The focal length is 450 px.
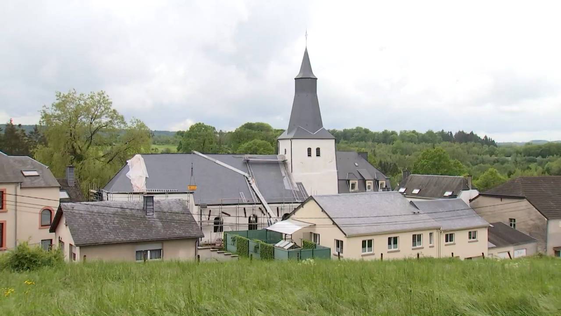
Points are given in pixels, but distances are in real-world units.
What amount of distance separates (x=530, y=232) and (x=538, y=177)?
238 inches

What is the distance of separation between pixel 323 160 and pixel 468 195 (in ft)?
57.4

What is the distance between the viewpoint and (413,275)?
34.7ft

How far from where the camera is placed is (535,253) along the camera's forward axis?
111ft

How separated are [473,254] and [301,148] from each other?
669 inches

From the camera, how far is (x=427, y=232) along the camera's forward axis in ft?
97.3

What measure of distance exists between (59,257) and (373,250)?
18066mm

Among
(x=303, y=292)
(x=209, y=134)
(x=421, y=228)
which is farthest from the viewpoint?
(x=209, y=134)

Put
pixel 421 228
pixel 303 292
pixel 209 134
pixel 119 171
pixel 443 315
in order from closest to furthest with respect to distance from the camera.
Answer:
pixel 443 315, pixel 303 292, pixel 421 228, pixel 119 171, pixel 209 134

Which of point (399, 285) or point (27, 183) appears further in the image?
point (27, 183)

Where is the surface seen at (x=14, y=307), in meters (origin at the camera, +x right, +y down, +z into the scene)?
(-4.63, 2.59, 7.78)

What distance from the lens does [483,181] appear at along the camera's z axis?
221 ft

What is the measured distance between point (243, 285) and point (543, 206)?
3439 cm

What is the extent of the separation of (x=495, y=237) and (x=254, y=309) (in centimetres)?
3182

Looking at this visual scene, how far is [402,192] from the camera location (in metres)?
53.8

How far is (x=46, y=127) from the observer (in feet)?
135

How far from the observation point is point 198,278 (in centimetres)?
1043

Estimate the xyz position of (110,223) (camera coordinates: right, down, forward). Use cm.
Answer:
(-867, 331, 2278)

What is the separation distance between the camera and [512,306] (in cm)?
690

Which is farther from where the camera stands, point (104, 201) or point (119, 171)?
point (119, 171)

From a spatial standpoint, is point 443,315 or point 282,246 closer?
point 443,315

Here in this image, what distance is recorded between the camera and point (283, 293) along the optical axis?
8.09 meters

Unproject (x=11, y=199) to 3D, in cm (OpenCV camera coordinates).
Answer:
(-1787, 278, 2969)
